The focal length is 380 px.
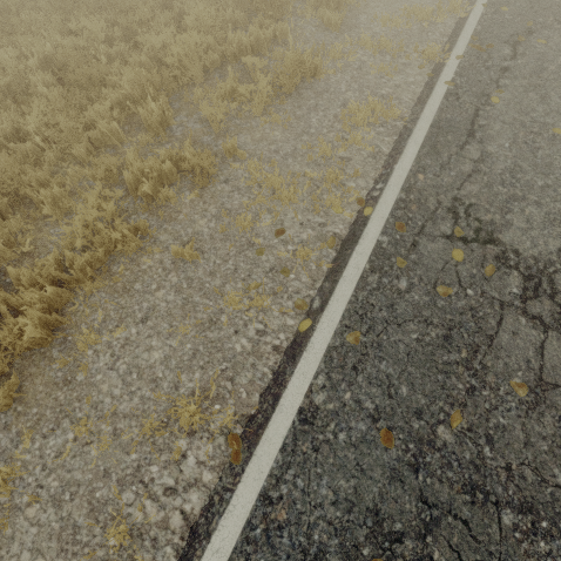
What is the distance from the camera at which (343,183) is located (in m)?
4.66

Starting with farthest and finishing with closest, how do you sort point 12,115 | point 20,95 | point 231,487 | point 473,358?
point 20,95 → point 12,115 → point 473,358 → point 231,487

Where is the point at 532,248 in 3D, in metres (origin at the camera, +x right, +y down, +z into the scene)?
(2.66, -0.36, 4.03)

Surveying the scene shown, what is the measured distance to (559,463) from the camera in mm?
3080

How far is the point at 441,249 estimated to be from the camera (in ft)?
13.2

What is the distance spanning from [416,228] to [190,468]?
10.6ft

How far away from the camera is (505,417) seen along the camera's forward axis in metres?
3.24

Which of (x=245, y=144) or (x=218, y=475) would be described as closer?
(x=218, y=475)

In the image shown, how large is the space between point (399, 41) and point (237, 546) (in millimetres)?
7336

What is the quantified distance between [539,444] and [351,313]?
1.76 metres

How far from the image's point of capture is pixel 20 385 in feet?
11.3

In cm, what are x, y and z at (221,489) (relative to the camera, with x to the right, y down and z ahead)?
(-47, 162, 305)

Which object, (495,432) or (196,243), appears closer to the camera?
(495,432)

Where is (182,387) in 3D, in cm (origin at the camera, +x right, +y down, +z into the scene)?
(-90, 96, 348)

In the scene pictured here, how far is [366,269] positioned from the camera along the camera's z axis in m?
3.94

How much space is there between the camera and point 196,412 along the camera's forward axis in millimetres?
3309

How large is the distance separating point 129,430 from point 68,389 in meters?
0.71

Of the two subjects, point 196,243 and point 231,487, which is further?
point 196,243

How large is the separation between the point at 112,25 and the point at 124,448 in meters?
6.95

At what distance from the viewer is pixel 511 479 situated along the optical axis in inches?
119

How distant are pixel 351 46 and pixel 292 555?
6908 mm

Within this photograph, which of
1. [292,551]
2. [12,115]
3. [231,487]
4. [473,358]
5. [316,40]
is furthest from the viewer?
[316,40]

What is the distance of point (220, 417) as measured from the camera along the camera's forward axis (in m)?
3.36
